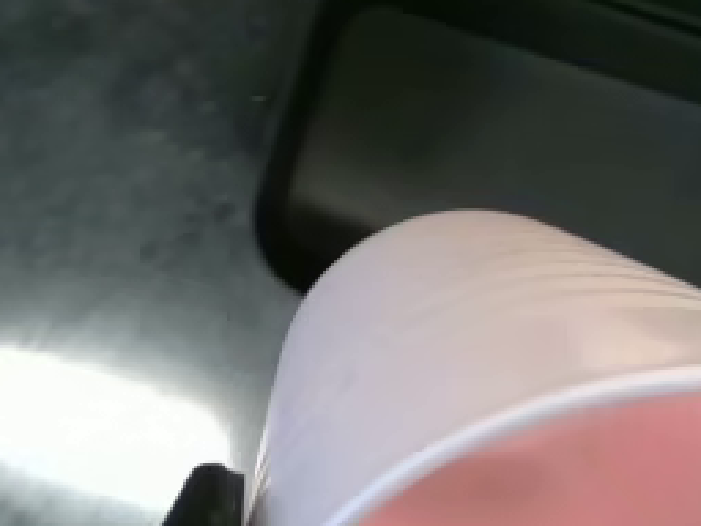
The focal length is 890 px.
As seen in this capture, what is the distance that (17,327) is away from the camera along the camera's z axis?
9.44 inches

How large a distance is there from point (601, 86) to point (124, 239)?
0.446ft

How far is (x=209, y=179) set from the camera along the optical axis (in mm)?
243

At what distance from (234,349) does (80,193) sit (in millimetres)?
62

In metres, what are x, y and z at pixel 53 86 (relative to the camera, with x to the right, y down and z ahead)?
(-0.082, -0.049, 0.234)

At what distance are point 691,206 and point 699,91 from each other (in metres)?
0.031

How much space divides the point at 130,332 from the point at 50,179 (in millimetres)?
48

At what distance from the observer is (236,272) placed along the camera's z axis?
0.811 ft

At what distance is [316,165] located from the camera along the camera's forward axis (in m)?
0.246

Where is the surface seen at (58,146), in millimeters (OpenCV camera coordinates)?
(-81, -32, 237)

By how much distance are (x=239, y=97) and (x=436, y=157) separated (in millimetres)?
56

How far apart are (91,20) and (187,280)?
0.250 feet

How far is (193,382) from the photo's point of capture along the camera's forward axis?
0.248m

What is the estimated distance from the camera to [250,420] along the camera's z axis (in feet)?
0.825

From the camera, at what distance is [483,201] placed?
0.831 ft

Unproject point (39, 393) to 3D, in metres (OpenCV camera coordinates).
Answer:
(-0.088, 0.037, 0.242)

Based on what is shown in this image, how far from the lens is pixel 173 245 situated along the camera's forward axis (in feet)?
0.801

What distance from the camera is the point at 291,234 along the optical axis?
0.811 feet
